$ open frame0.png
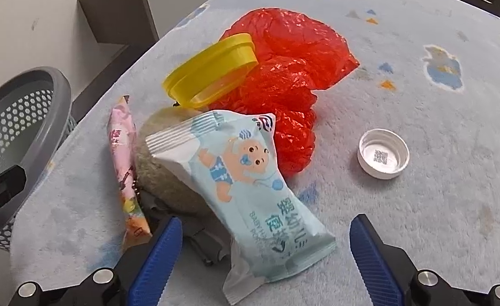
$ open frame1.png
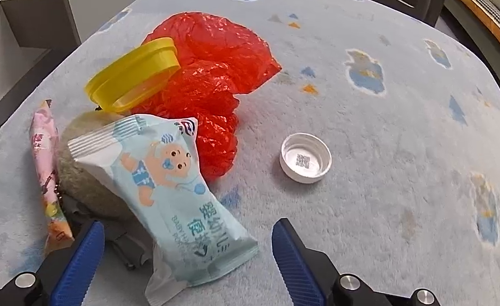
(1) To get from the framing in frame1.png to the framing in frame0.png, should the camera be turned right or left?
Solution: left
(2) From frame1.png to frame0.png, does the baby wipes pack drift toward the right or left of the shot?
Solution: right
